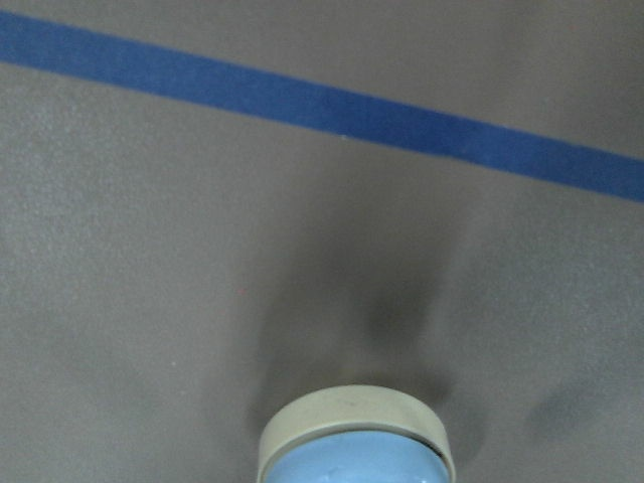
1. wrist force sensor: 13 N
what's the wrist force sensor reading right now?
the wrist force sensor reads 13 N.
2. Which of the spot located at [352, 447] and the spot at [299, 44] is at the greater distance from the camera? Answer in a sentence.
Comparing the spot located at [352, 447] with the spot at [299, 44], the object at greater depth is the spot located at [352, 447].
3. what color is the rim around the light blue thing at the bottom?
cream or off-white
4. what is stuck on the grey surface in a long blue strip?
tape
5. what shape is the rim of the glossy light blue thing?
it looks round, with part of it cut off by the bottom of the photo.
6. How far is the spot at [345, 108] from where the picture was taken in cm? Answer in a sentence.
The estimated depth of the spot at [345, 108] from the camera is 11.1 cm.
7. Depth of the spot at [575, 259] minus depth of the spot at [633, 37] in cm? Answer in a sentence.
Depth-wise, the spot at [575, 259] exceeds the spot at [633, 37] by 2.9 cm.
